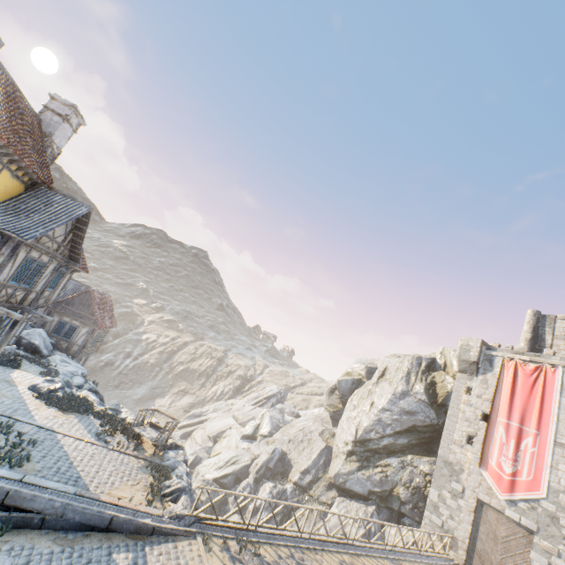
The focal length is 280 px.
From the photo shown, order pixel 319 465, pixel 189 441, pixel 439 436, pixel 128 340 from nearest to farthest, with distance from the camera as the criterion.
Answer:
pixel 439 436
pixel 319 465
pixel 189 441
pixel 128 340

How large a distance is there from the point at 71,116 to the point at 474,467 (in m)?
33.3

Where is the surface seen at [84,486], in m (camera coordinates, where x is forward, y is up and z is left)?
(10.12, -7.32, 7.10)

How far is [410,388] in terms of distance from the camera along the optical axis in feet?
86.4

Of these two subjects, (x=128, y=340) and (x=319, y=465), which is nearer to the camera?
(x=319, y=465)

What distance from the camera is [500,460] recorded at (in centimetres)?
1827

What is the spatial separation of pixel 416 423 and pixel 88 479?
2414 centimetres

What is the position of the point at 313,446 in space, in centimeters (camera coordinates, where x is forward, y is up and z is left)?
(3188, -1848, -354)

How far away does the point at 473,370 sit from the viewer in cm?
2211

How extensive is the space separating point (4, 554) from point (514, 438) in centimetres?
2500

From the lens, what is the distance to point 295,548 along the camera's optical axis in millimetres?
11836

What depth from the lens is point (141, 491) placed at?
37.0ft

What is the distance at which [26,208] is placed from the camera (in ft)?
42.3

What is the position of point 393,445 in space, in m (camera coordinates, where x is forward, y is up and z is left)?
(24.94, -14.38, -9.78)

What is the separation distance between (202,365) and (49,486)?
2084 inches

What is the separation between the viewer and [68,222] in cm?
1455

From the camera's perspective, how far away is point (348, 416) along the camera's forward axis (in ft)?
101

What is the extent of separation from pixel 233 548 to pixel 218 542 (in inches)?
23.3

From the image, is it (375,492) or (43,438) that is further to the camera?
(375,492)

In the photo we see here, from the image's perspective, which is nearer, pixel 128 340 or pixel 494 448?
pixel 494 448

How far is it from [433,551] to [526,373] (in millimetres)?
12745

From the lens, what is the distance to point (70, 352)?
25344mm

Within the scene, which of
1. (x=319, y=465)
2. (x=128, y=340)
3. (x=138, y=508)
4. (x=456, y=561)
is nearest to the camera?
(x=138, y=508)
